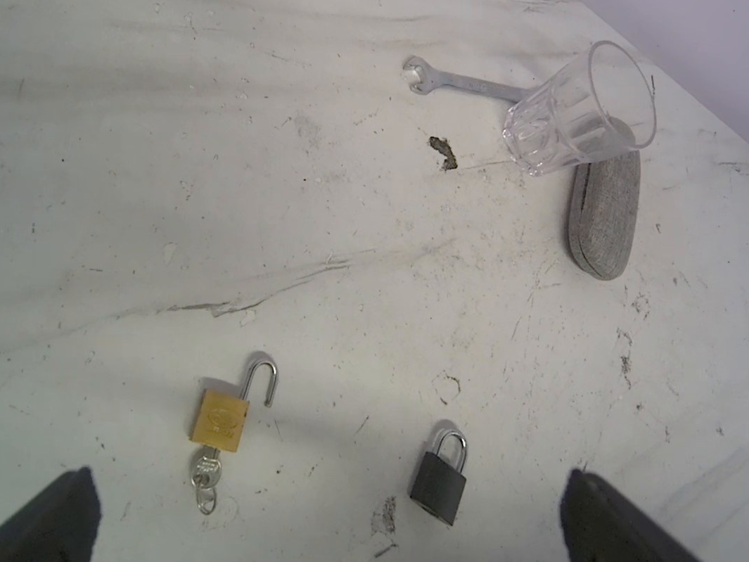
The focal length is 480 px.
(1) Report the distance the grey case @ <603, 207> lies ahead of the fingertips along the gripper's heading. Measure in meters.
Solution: 0.313 meters
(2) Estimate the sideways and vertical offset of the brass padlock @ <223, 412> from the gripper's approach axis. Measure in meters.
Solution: Left: 0.056 meters, then down: 0.100 meters
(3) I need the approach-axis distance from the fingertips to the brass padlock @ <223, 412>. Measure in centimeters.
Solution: 11.9 centimeters
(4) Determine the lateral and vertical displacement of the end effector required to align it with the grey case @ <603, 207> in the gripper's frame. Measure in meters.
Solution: Right: 0.237 meters, then down: 0.080 meters
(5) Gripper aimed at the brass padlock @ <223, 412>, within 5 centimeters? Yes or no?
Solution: No
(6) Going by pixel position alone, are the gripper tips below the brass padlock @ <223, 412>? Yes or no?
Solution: Yes
